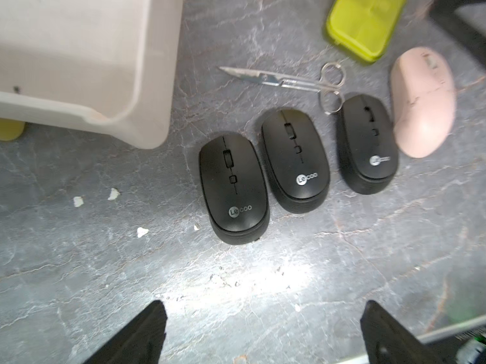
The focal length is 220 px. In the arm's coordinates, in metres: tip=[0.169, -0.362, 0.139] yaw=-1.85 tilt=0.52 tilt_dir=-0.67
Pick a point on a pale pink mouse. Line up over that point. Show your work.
Pale pink mouse: pixel (421, 101)
Going straight down, the gripper lands at: (236, 247)
Gap right in the image ≈ 0.185 m
Gap up in the image ≈ 0.134 m
Image right, in the arm's axes = (cos(yaw), sin(yaw)) = (cos(-1.85), sin(-1.85)) = (-0.276, -0.961)
Image up, in the arm's axes = (-sin(yaw), cos(yaw)) = (0.961, -0.276)
Move = gap right * image right + gap up * image up = 0.185 * (-0.276, -0.961) + 0.134 * (0.961, -0.276) = (0.078, -0.215) m
Goal = tip + move = (0.169, -0.362) + (0.078, -0.215) = (0.247, -0.577) m
Length of the move = sqrt(0.078^2 + (-0.215)^2) = 0.229 m
Lined up to begin with (within 0.02 m)? 0.229 >= 0.02, so no
